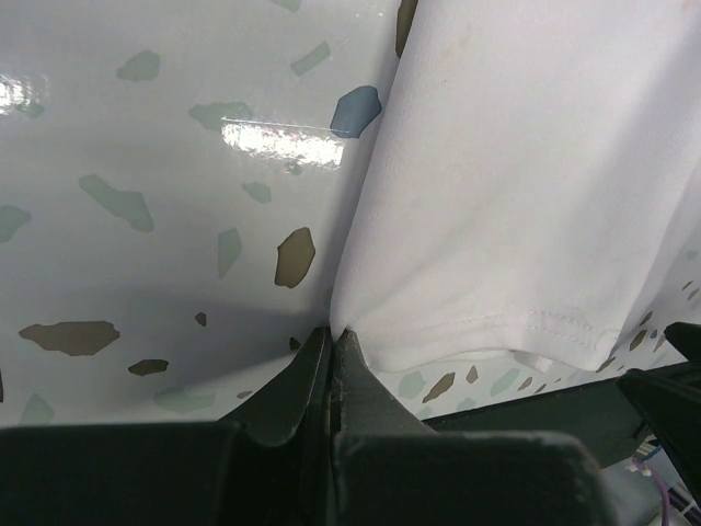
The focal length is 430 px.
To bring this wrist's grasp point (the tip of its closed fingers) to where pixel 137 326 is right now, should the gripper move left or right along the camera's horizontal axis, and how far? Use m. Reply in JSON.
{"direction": "left", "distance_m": 0.052}

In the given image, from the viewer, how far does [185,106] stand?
94 millimetres

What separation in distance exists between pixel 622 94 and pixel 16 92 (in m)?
0.183

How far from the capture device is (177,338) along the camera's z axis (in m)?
0.124

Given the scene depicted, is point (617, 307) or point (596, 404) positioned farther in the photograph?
point (596, 404)

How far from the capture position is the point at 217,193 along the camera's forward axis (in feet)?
0.353

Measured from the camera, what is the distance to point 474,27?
11.5cm

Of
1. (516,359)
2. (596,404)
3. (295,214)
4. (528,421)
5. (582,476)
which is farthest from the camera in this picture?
(596,404)

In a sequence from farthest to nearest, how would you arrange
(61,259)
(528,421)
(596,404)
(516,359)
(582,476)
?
(596,404), (528,421), (516,359), (61,259), (582,476)

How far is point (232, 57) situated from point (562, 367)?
0.248 meters

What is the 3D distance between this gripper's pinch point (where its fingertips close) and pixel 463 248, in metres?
0.057

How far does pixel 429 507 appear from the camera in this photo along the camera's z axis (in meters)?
0.030

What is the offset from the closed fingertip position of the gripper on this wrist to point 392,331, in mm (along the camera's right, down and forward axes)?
(21, 0, 14)

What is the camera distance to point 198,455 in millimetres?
32

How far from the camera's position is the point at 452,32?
0.113 metres

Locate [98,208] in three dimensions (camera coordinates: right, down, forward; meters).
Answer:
(-0.059, -0.013, 0.097)

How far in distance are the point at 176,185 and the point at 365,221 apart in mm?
54

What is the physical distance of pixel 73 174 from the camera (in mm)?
91

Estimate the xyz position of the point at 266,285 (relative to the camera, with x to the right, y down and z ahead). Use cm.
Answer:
(-2.7, 0.6, 12.9)

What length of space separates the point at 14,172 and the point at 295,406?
0.074 meters

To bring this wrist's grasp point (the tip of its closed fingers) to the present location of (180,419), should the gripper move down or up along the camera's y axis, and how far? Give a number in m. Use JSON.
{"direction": "down", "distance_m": 0.026}

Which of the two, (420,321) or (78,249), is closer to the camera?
(78,249)

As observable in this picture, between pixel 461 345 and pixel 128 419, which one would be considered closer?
pixel 128 419

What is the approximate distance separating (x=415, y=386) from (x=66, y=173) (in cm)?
15.6

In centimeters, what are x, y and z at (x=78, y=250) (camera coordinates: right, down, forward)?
(-6.6, -0.4, 9.9)

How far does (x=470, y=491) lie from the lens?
0.031 m

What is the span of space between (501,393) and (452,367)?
0.188 ft
